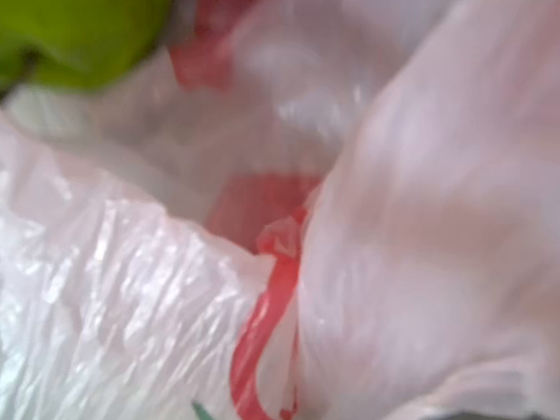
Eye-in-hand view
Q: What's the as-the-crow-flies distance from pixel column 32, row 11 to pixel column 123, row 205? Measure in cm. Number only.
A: 4.1
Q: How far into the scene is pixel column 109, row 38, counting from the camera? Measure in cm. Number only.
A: 9.3
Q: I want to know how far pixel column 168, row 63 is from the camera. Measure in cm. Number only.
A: 10.3
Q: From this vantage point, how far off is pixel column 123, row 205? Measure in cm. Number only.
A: 8.6
